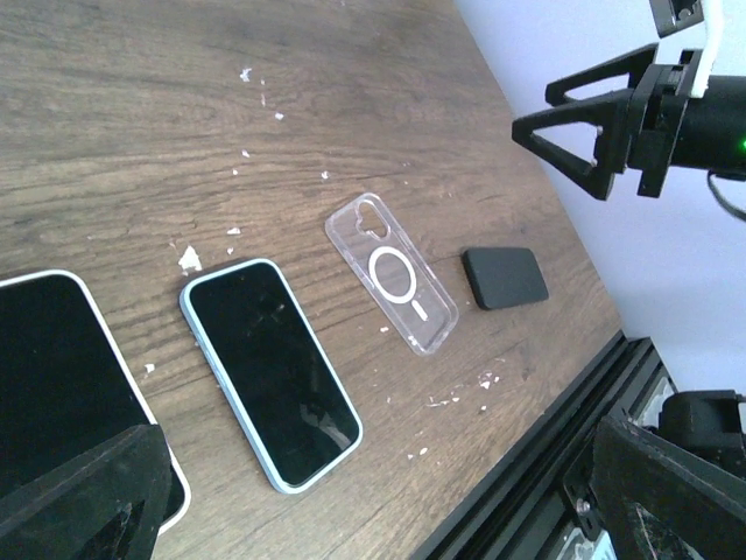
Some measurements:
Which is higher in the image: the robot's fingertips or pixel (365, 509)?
the robot's fingertips
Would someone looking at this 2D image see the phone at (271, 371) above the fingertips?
yes
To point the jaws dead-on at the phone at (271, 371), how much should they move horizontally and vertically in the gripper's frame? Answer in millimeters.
72 millimeters to the left; 109 millimeters down
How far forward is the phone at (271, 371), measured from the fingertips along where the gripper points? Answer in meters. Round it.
0.18 meters
